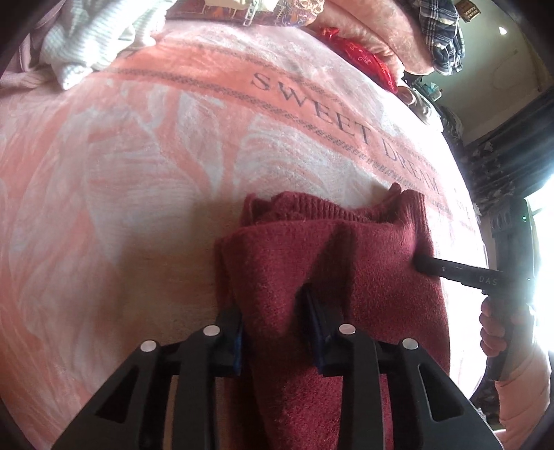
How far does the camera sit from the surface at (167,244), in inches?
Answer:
Approximately 4.8 inches.
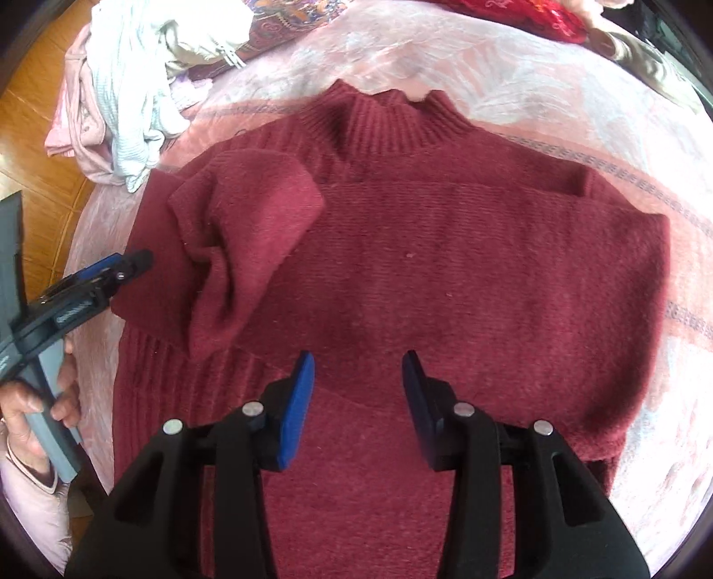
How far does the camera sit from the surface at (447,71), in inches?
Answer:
Approximately 8.3 inches.
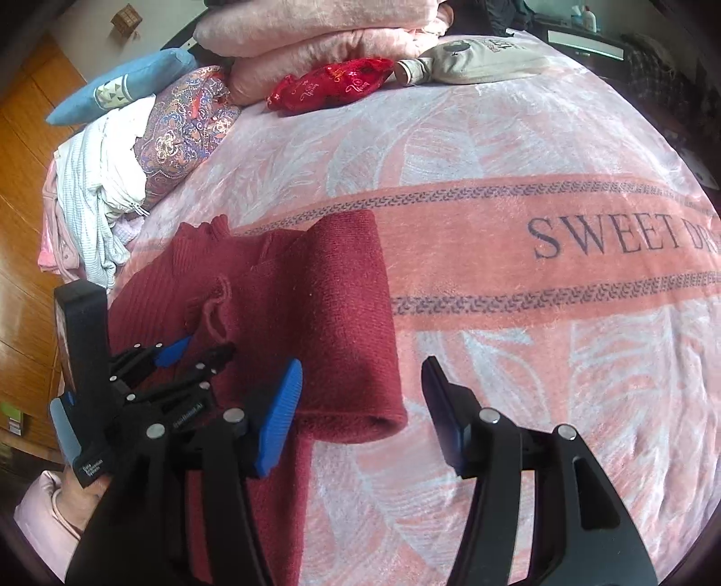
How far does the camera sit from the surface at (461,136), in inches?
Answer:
Approximately 10.6 inches.
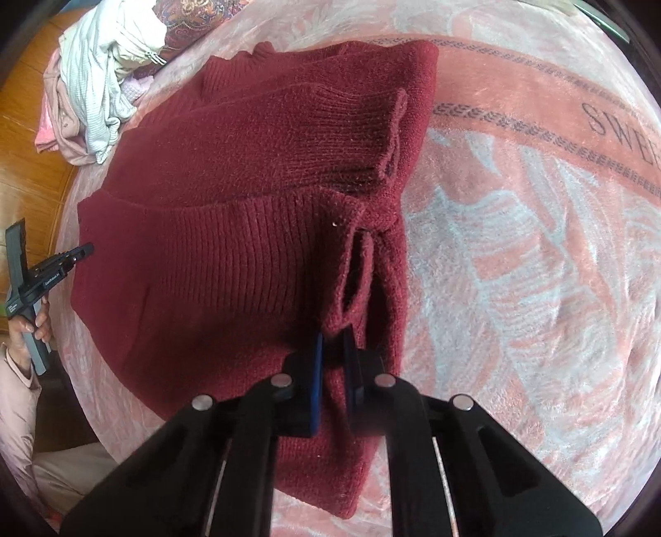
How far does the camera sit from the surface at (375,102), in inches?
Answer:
Approximately 5.1 inches.
